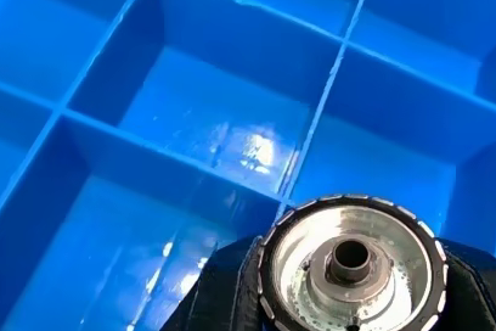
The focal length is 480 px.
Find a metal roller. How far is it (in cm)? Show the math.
Location: (353, 269)
Endpoints: (260, 296), (445, 296)
Span in pixels = 445 - 260 = 185 px
Real span ≈ 3.1 cm
Distance = focal length * real span / span in pixels = 480 * 3.1 / 185 = 8.0 cm
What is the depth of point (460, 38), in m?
0.178
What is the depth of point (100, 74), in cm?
12.2
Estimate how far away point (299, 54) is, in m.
0.142
